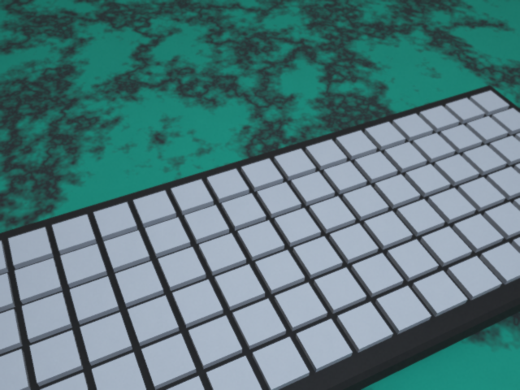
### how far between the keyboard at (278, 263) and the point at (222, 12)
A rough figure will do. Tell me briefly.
That's roughly 26 centimetres.

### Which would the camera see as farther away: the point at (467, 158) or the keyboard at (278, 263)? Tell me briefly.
Looks like the point at (467, 158).

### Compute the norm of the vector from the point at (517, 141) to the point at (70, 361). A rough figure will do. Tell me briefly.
25 centimetres

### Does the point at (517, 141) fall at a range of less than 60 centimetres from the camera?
Yes

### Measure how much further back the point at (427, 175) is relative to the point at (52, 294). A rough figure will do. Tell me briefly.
The point at (427, 175) is 5 centimetres farther back.

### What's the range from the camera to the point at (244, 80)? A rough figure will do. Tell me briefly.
About 35 centimetres from the camera.

